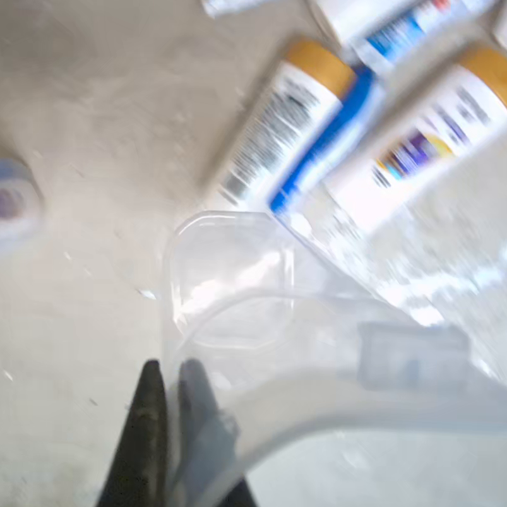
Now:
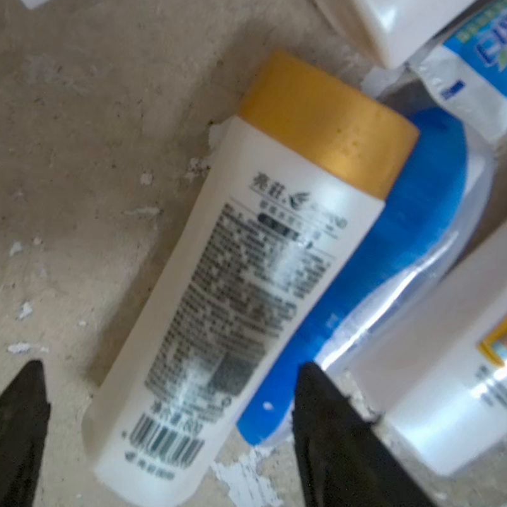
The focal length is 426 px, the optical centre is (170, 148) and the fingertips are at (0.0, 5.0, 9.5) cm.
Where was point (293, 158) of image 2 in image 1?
[304, 75]
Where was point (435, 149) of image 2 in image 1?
[361, 81]
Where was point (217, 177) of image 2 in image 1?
[271, 82]
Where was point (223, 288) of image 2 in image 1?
[270, 123]
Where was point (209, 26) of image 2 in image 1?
[276, 31]
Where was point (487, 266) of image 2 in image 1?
[381, 130]
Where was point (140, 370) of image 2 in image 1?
[231, 157]
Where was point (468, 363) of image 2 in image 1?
[368, 164]
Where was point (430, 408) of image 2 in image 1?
[348, 181]
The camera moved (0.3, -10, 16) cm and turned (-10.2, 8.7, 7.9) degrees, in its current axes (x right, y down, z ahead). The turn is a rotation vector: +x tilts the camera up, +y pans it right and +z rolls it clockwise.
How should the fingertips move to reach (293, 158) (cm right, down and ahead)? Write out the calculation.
Match in image 1: (304, 75)
Lens distortion: small
Without the rotation = (304, 75) rotated by (10.2, -8.7, -7.9) degrees = (224, -16)
Disparity in y = -16 - 158 = -174 px
Pixels from centre = -16 - 148 = -164 px
Depth = (focal length * move down - pixels from centre * move ahead) / disparity = (426 * (-10) - (-164) * 16) / (-174) = (-4260 - (-2624)) / (-174) = -1636 / (-174) = 9.4 cm
Right of the camera = (x - centre x) * depth / focal length = (293 - 170) * 9.4 / 426 = 2.7 cm
Down from the camera = (y - centre y) * depth / focal length = (158 - 148) * 9.4 / 426 = 0.2 cm
Offset = (right, down, depth) - fingertips = (2.7, 0.2, 9.4) - (0.0, 5.0, 9.5) = (2.7, -4.8, -0.1) cm
Between the fingers? no
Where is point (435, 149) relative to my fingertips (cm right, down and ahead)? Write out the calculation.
Match in image 1: (361, 81)
Lens distortion: small
Without the rotation = (361, 81) rotated by (10.2, -8.7, -7.9) degrees = (279, -16)
Disparity in y = -16 - 149 = -165 px
Pixels from centre = -16 - 148 = -164 px
Depth = (focal length * move down - pixels from centre * move ahead) / disparity = (426 * (-10) - (-164) * 16) / (-165) = (-4260 - (-2624)) / (-165) = -1636 / (-165) = 9.9 cm
Right of the camera = (x - centre x) * depth / focal length = (435 - 170) * 9.9 / 426 = 6.2 cm
Down from the camera = (y - centre y) * depth / focal length = (149 - 148) * 9.9 / 426 = 0.0 cm
Offset = (right, down, depth) - fingertips = (6.2, 0.0, 9.9) - (0.0, 5.0, 9.5) = (6.2, -5.0, 0.4) cm
Between the fingers? no
